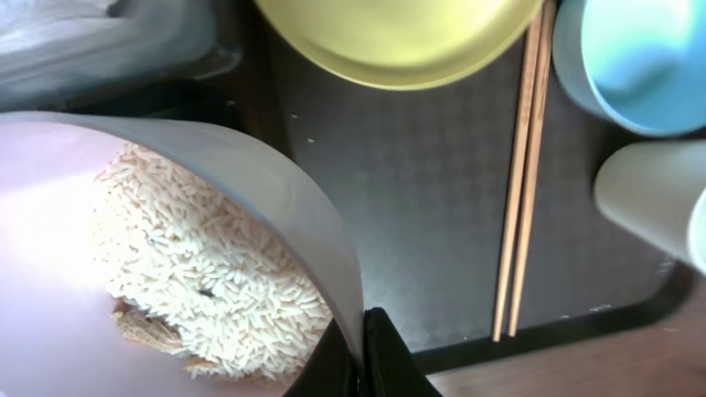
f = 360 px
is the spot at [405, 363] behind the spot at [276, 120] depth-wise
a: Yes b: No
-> b
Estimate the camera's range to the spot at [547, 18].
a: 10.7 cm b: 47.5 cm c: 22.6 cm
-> c
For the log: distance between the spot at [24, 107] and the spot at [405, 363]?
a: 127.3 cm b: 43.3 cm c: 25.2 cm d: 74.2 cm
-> c
